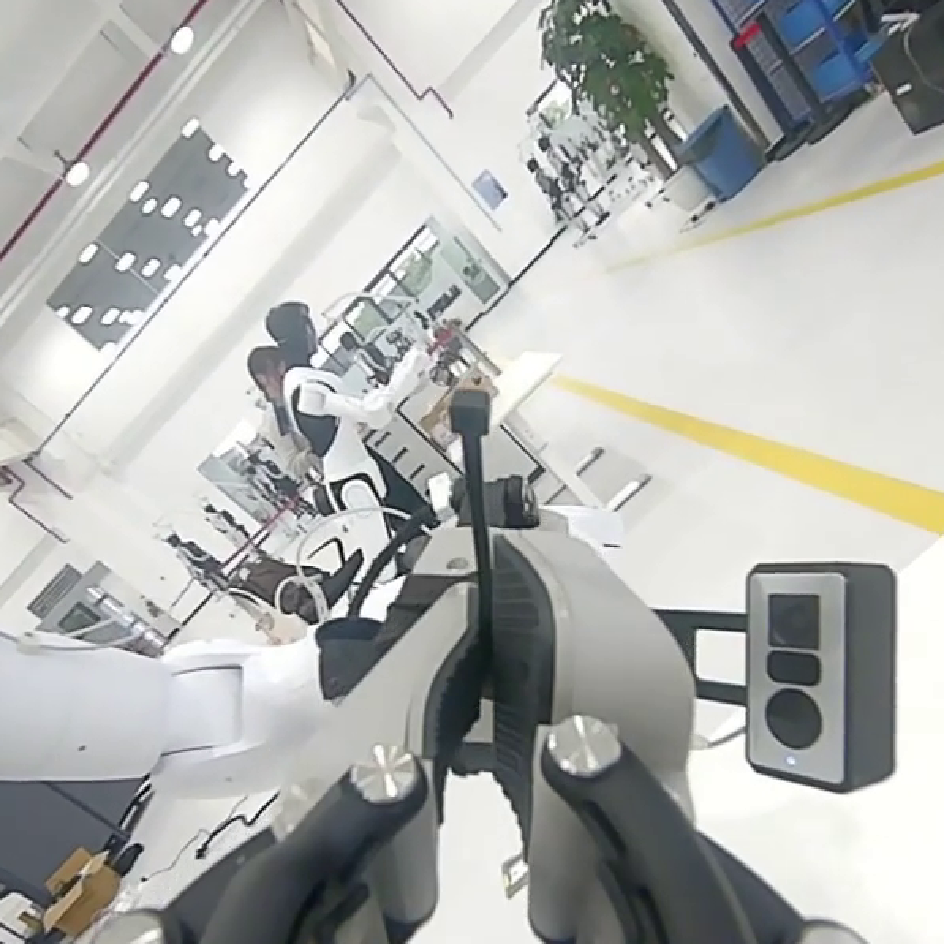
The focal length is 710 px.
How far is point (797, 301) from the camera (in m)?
3.025
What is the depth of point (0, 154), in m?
5.493
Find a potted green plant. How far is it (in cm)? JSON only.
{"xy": [592, 49], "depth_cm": 466.7}
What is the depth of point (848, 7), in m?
3.898
